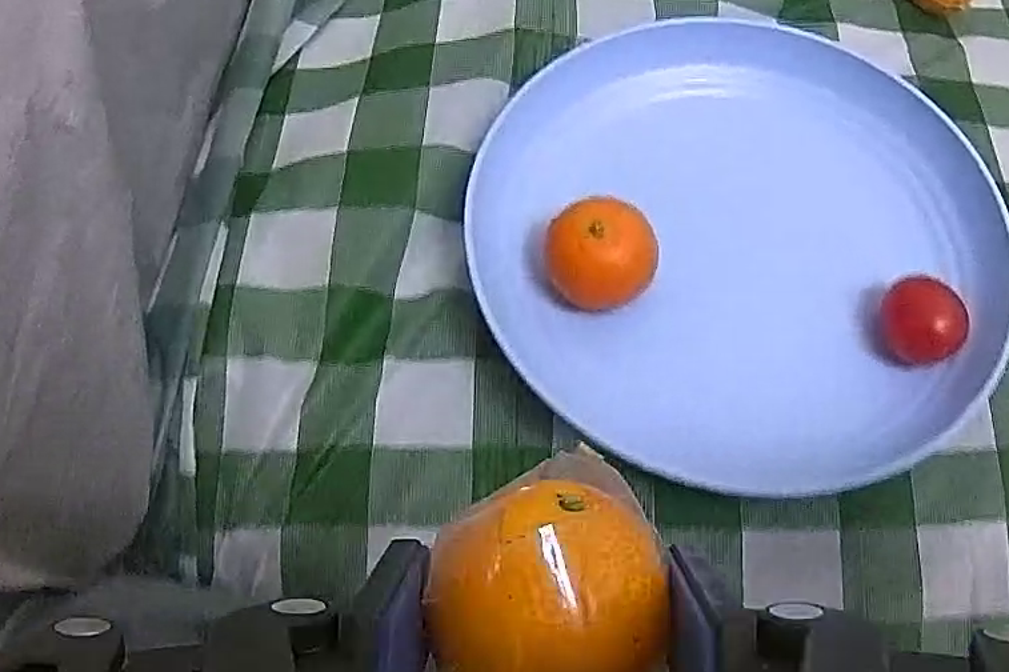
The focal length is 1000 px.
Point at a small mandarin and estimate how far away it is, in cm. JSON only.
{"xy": [603, 252], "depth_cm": 32.3}
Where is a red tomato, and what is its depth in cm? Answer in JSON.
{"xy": [923, 319], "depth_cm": 32.1}
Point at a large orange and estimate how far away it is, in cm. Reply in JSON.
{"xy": [549, 610], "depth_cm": 12.2}
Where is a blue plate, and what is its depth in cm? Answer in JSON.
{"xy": [753, 103], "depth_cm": 38.2}
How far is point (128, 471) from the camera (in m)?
0.28
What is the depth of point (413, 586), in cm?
12.6
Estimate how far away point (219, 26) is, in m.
0.35
